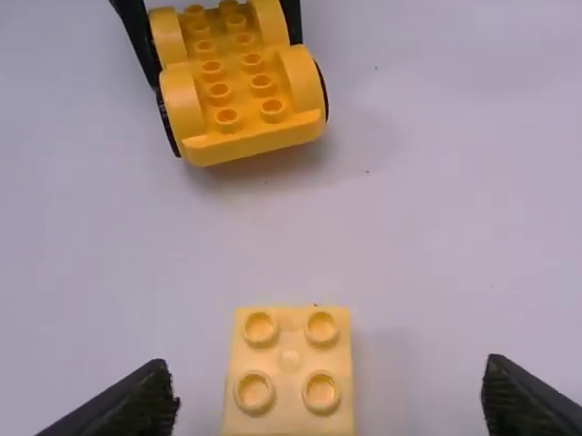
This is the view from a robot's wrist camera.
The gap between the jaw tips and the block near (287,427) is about 1.4 centimetres.
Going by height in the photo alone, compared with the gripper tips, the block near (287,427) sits lower.
